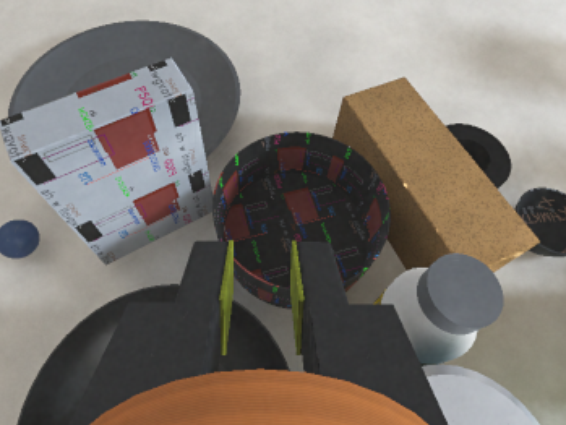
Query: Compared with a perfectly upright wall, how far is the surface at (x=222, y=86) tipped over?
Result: 67 degrees
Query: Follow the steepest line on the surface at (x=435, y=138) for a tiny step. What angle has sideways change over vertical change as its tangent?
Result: 90 degrees
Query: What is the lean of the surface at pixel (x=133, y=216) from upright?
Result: 0 degrees
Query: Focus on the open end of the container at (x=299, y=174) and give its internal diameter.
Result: 11.0 centimetres
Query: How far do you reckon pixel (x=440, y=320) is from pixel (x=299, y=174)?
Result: 18.2 centimetres
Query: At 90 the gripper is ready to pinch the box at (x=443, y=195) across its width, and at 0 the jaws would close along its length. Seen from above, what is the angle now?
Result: 66 degrees
